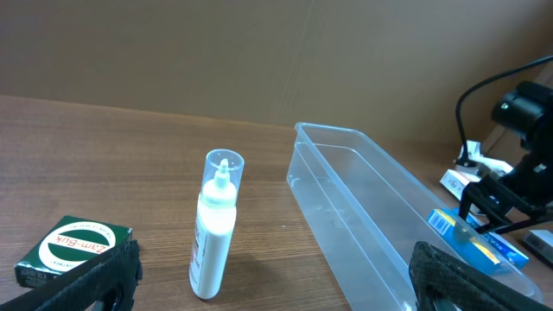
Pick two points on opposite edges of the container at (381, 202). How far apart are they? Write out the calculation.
Actual size ≈ 15.6 cm
Edges: (315, 237), (420, 183)
Apparent size = √((420 - 315)² + (237 - 183)²) = 118 px
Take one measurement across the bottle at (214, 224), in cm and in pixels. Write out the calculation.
Actual size ≈ 3.0 cm
Edges: (195, 221), (233, 227)
Apparent size = √((233 - 195)² + (227 - 221)²) = 38 px
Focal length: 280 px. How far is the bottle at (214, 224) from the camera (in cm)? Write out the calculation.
Distance from the camera = focal length · actual size / apparent size = 280 · 3.0 / 38 = 22.1 cm
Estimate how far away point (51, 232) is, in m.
0.250
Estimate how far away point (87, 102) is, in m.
0.526
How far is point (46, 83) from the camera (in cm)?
49.1
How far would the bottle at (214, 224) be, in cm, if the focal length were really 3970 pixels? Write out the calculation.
Distance from the camera = focal length · actual size / apparent size = 3970 · 3.0 / 38 = 313.4 cm
